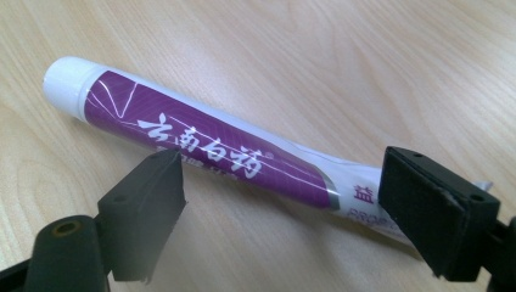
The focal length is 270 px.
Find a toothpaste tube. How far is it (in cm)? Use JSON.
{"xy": [129, 106], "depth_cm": 11.3}
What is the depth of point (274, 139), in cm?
11.0
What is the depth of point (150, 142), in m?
0.114
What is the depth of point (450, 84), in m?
0.161
